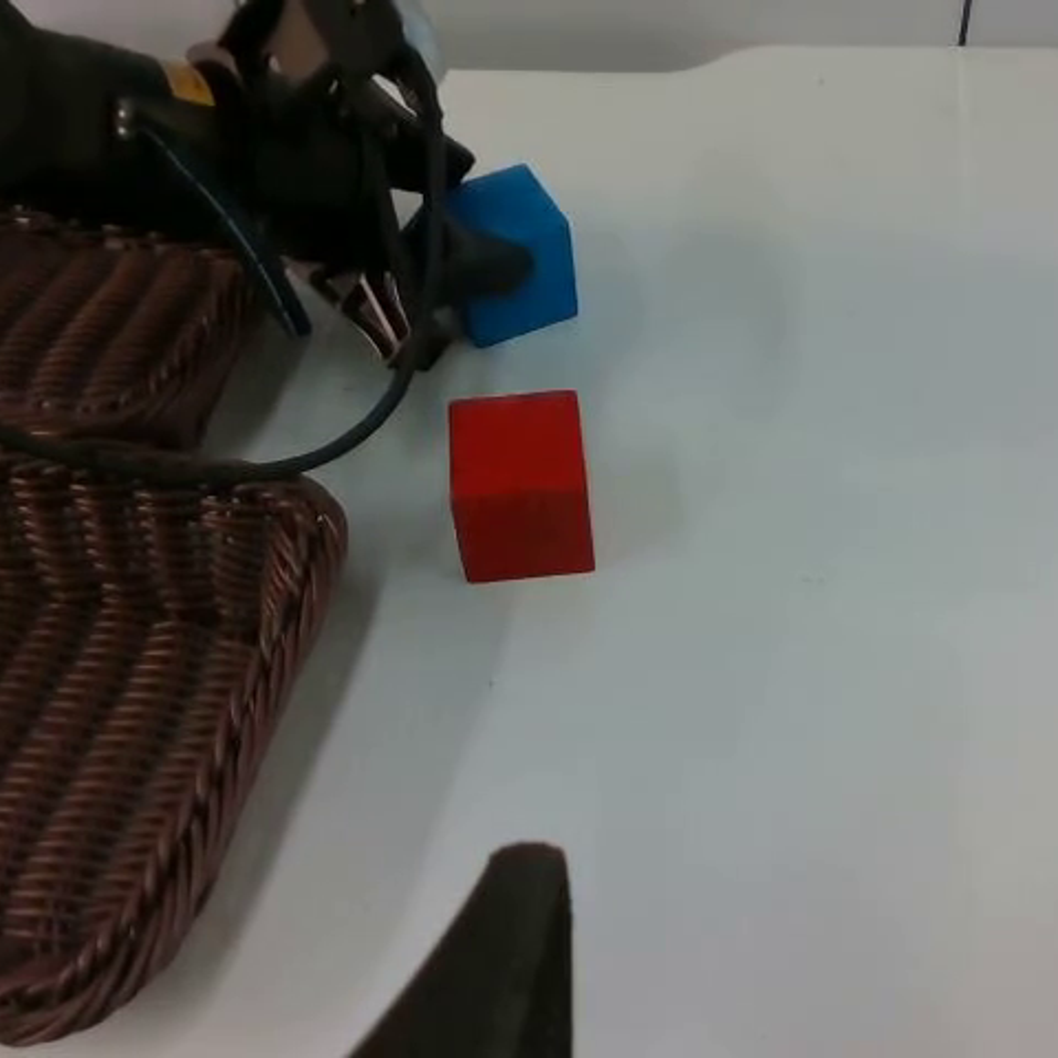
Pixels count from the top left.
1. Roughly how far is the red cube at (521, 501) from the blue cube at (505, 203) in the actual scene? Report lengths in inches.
About 6.4 inches.
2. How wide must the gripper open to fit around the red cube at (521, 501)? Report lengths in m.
About 0.046 meters.
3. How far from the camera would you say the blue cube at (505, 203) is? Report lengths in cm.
About 56.3 centimeters.
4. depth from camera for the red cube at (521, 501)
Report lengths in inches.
About 18.3 inches.
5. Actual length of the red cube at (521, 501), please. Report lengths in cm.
About 6.5 centimeters.
